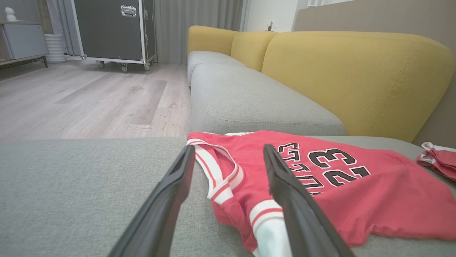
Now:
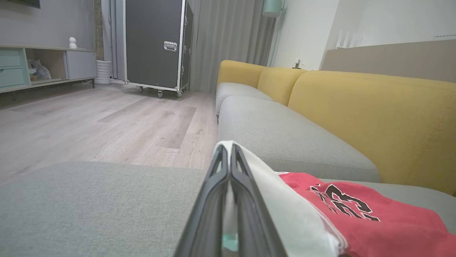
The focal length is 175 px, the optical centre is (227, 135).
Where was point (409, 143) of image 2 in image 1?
[373, 96]
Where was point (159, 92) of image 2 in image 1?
[123, 66]
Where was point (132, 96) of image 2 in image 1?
[93, 73]
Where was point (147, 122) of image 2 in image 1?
[113, 100]
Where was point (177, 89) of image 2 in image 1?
[143, 61]
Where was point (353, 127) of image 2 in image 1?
[322, 87]
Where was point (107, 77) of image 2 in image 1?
[61, 53]
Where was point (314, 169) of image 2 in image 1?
[283, 128]
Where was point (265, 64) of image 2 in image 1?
[237, 29]
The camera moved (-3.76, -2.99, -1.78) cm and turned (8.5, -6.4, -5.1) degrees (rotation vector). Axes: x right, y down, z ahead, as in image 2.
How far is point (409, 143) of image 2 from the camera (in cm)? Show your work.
Same point in image 1: (373, 96)
Lens distortion: too large to triangulate
Estimated depth: about 58.0 cm
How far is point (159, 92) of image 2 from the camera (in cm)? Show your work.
Same point in image 1: (123, 66)
Lens distortion: small
With the camera's turn undone = (123, 66) rotated by (-8.5, 6.4, 5.1) degrees = (157, 90)
Shift in x = 157 - 159 = -2 px, too small to triangulate
Estimated depth: about 237.9 cm
